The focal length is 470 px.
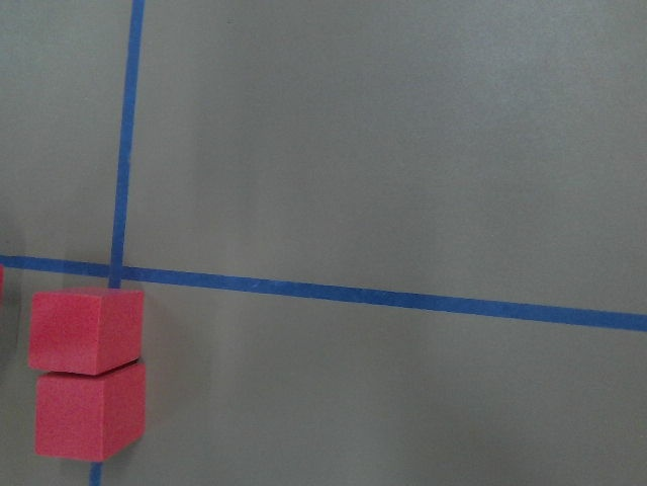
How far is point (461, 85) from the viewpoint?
0.998ft

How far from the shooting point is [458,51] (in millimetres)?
305

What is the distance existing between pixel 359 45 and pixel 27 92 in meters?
0.262

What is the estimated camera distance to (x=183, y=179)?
339mm

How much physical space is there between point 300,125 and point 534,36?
160 mm

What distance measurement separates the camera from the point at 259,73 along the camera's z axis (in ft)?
1.083

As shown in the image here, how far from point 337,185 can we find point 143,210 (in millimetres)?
145

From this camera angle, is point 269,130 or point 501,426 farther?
point 269,130

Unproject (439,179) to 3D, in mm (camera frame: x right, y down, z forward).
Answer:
(76, -40, 305)

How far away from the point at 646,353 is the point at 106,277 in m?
0.365

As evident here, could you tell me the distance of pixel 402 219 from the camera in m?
0.309

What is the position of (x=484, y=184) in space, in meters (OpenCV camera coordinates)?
(0.103, -0.036, 0.300)

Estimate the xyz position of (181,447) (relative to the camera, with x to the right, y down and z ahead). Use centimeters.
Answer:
(-10.1, 14.7, 33.2)

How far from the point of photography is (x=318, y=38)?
32.3cm

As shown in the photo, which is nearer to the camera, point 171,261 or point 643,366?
point 643,366

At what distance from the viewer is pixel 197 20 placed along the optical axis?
13.39 inches

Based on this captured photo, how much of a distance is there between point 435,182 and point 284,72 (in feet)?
0.427

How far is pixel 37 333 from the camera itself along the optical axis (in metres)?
0.299

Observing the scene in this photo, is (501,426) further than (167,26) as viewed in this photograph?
No

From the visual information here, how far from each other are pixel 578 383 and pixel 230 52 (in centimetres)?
31.9

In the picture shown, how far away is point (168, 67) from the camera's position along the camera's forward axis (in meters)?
0.343
